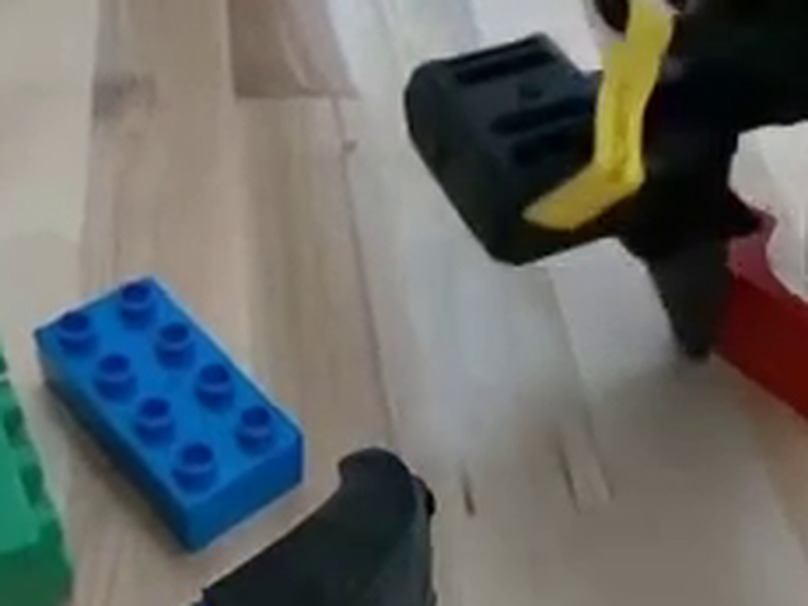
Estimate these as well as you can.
Prompt: Report the longest visible dimension of the blue block at column 159, row 397. Report lengths in millimeters. A rough figure will do.
Response: Approximately 67 mm

Prompt: How far should the jaws open to grab the blue block at column 159, row 397 (millimeters)? A rough figure will do.
Response: Approximately 35 mm

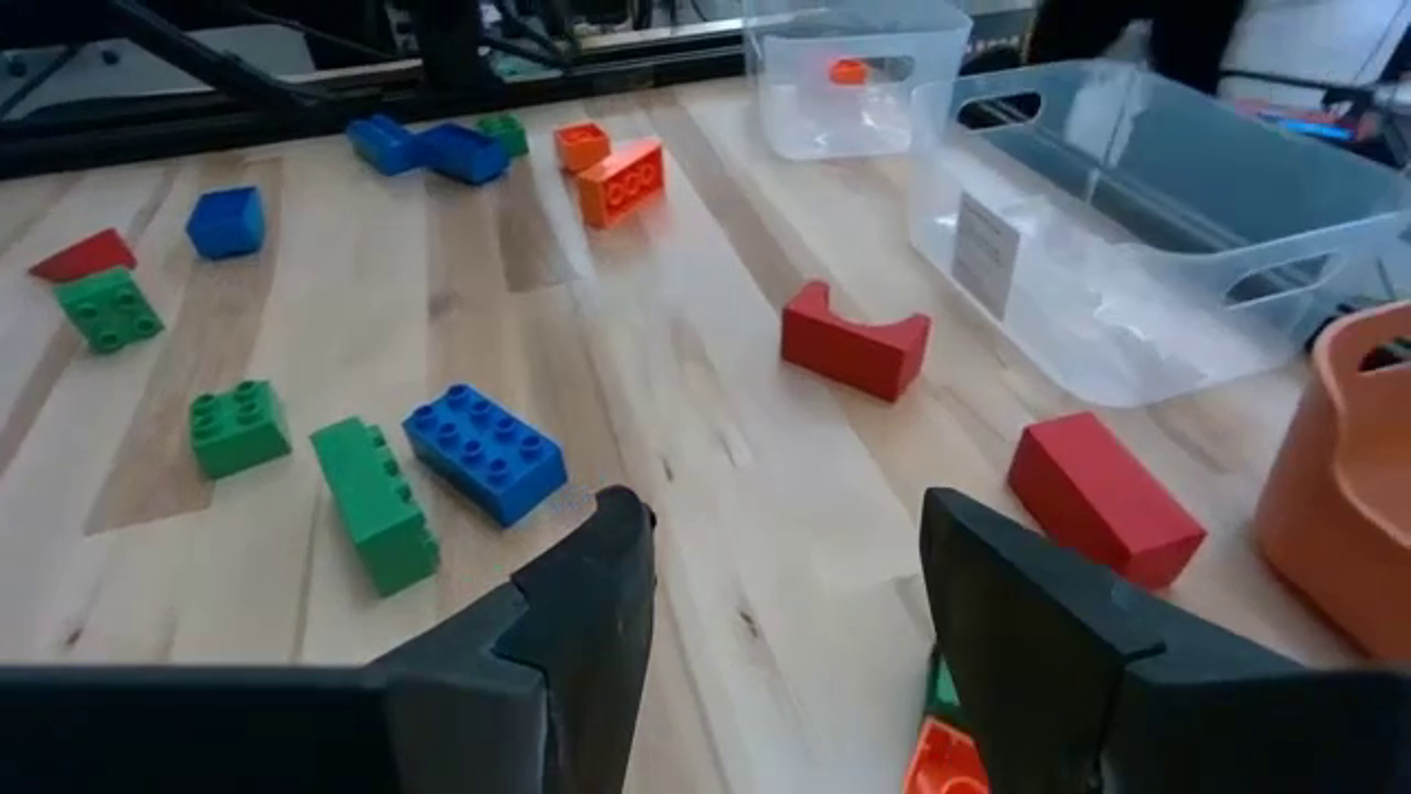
Prompt: How far should the jaws open to grab the blue brick at column 492, row 455 (millimeters)? A rough figure will do.
Response: Approximately 34 mm

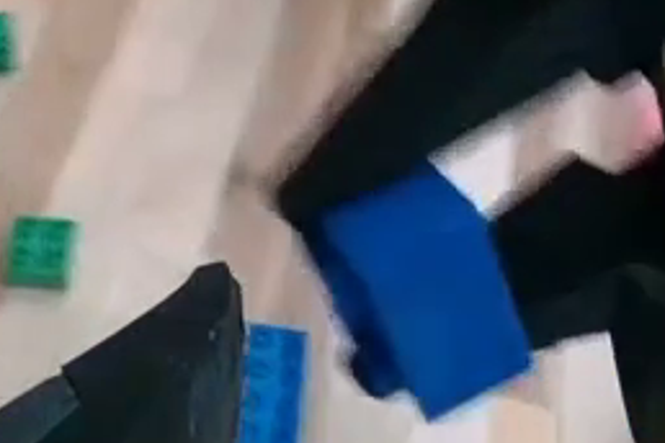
Prompt: How far should the jaws open to grab the green block at column 42, row 235 (millimeters)? A rough figure will do.
Response: Approximately 30 mm

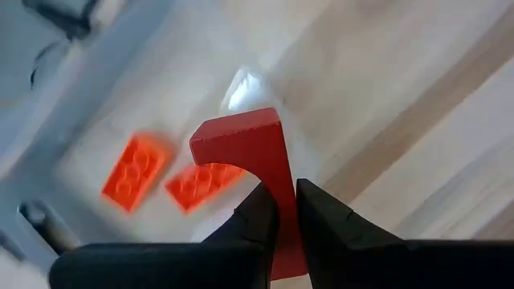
Prompt: How far should the jaws open to grab the orange block at column 147, row 156 (millimeters)? A rough figure will do.
Response: Approximately 34 mm

